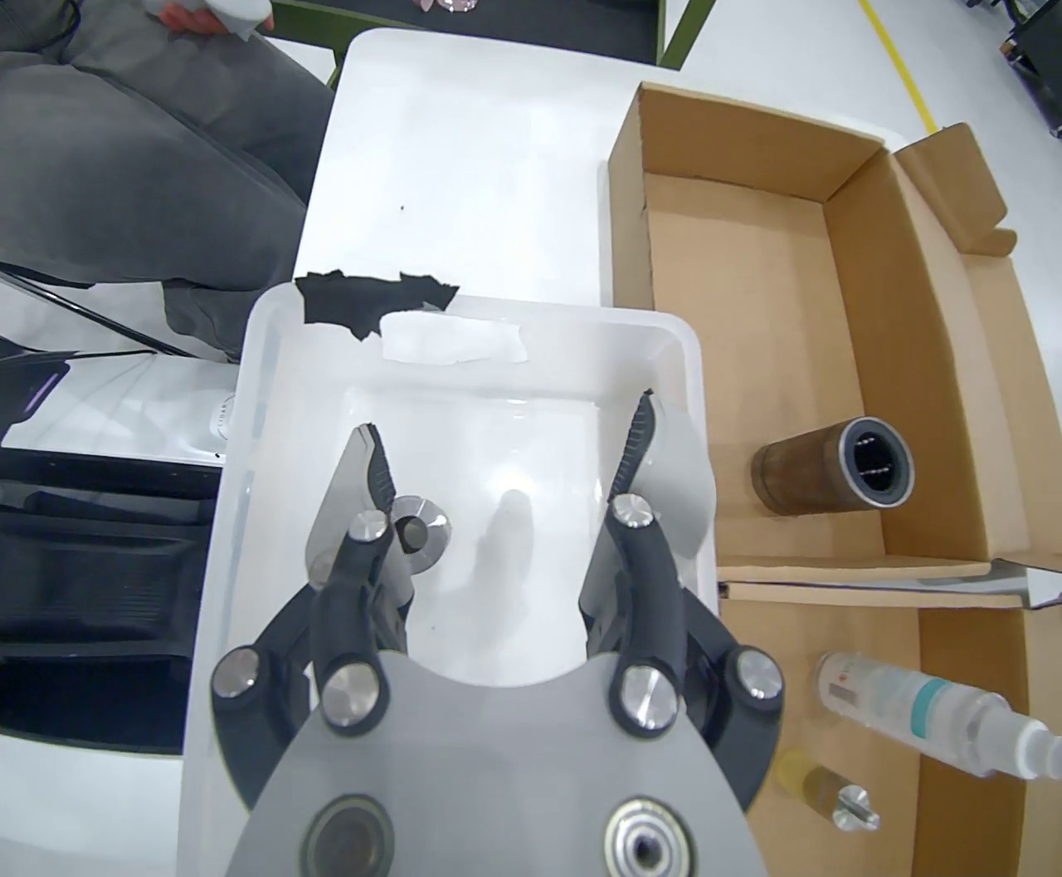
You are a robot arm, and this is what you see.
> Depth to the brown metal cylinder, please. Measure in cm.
Maybe 22.4 cm.
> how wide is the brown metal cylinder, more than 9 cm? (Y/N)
N.
